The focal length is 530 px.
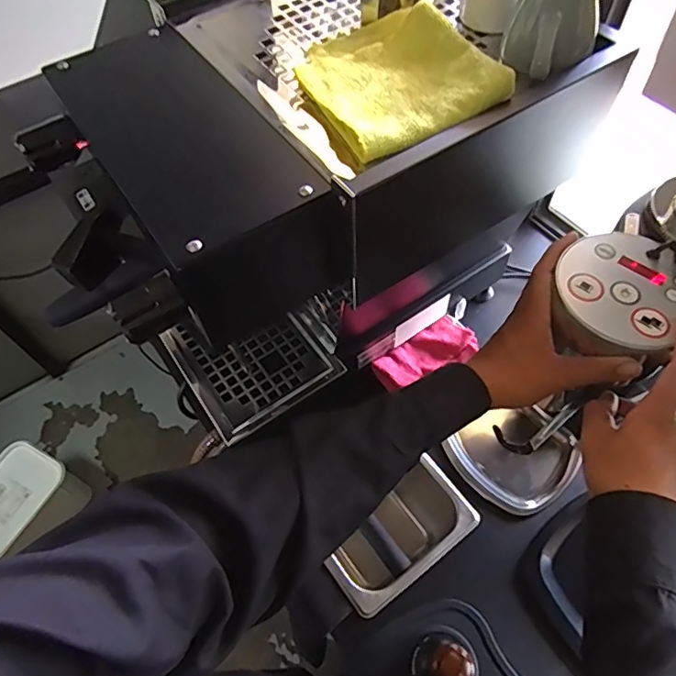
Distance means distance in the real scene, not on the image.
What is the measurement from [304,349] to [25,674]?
1.442 ft

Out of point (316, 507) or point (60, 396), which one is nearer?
point (316, 507)

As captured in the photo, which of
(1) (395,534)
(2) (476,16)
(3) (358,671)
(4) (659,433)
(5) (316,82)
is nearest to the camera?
(4) (659,433)

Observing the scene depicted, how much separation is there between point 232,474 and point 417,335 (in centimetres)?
39.5

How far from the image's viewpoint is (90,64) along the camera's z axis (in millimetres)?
503

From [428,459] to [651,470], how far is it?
0.949ft

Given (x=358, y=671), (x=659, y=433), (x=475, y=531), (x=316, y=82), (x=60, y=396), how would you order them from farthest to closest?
1. (x=60, y=396)
2. (x=475, y=531)
3. (x=358, y=671)
4. (x=316, y=82)
5. (x=659, y=433)

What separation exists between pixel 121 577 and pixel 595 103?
536 mm

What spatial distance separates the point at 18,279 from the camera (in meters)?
1.372

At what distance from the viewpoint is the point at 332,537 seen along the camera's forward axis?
390mm

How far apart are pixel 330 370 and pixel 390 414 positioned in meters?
0.214

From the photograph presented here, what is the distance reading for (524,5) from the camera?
1.478ft

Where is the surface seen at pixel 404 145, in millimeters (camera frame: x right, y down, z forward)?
(52, -148, 402)

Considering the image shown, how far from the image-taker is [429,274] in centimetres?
64.3

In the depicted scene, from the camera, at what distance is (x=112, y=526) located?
0.345m

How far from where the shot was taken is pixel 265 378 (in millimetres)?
628

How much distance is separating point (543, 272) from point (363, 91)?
21.9cm

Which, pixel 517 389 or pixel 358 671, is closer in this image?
pixel 517 389

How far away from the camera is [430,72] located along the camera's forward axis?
457mm

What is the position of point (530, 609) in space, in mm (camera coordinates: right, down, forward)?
(205, 289, 558)

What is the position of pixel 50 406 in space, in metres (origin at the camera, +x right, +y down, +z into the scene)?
(-0.931, 0.224, 1.731)

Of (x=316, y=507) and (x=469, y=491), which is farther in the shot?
(x=469, y=491)

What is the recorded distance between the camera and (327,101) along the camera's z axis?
1.420 feet
